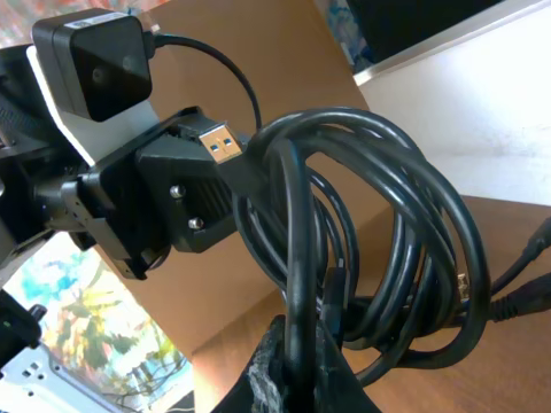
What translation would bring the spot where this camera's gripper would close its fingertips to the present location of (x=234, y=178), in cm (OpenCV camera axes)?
(-2.3, -4.6, 5.8)

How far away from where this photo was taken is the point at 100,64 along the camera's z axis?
17.6 cm

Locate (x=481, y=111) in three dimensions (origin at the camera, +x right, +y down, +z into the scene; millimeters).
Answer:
(416, -191, 718)

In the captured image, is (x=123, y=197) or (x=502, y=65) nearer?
(x=123, y=197)

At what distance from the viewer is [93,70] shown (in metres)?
0.17

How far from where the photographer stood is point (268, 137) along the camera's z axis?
0.484 ft

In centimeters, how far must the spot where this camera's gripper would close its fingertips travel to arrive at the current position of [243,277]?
97.1

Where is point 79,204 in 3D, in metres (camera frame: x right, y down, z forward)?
(-0.095, -0.001, 0.189)

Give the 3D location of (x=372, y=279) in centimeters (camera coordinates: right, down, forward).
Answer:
(22.3, 16.6, 83.8)

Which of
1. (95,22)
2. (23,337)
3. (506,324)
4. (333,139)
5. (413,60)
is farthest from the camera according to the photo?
(413,60)

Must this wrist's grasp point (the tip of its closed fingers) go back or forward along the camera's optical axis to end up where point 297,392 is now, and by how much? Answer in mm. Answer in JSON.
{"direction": "back", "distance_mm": 20}

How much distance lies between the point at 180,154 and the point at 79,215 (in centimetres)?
6.0

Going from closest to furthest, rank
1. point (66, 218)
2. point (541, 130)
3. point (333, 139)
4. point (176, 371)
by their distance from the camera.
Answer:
point (333, 139)
point (66, 218)
point (541, 130)
point (176, 371)

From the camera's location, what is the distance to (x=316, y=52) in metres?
1.02

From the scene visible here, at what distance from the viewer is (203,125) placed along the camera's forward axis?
0.21 meters

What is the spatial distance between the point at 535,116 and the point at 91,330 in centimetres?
279.0

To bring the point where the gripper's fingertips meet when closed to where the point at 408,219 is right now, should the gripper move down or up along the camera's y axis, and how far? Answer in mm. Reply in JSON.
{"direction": "up", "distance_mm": 30}

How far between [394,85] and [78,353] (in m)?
2.66

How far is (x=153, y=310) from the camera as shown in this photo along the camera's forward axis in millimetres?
993

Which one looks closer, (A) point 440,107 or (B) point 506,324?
(B) point 506,324

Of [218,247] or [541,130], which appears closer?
[541,130]

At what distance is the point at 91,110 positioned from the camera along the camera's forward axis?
0.585 feet

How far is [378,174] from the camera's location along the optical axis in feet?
0.40

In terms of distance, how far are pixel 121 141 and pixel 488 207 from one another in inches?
32.77

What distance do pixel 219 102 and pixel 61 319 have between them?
7.414 ft

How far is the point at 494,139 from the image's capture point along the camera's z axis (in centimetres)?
72.7
